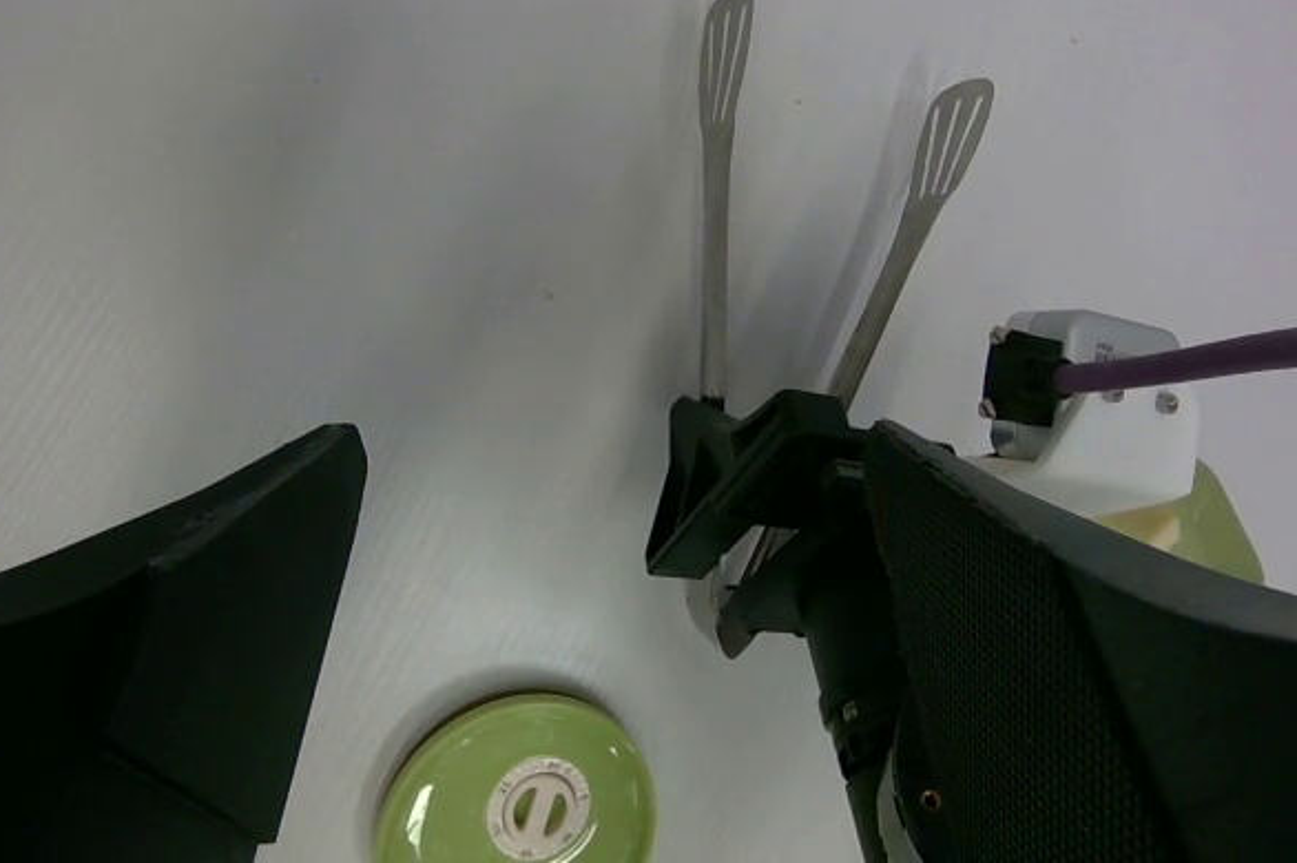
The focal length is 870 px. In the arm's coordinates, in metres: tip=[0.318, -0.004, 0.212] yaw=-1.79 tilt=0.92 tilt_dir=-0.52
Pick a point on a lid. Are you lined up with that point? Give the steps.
Lid: pixel (521, 810)
Spot straight below the gripper: (429, 379)
Offset right in the picture ≈ 0.035 m
Offset up in the picture ≈ -0.175 m
Picture right, in the arm's axes = (cos(yaw), sin(yaw)) = (cos(-1.79), sin(-1.79)) = (-0.217, -0.976)
Picture up, in the arm's axes = (-sin(yaw), cos(yaw)) = (0.976, -0.217)
Move = offset right × picture right + offset up × picture up = 0.035 × (-0.217, -0.976) + (-0.175) × (0.976, -0.217) = (-0.178, 0.004) m
Goal = tip + move = (0.318, -0.004) + (-0.178, 0.004) = (0.140, 0.000) m
Distance to move = √((-0.178)² + 0.004²) = 0.178 m
Lined up (within 0.02 m)? 0.178 ≥ 0.02, so no
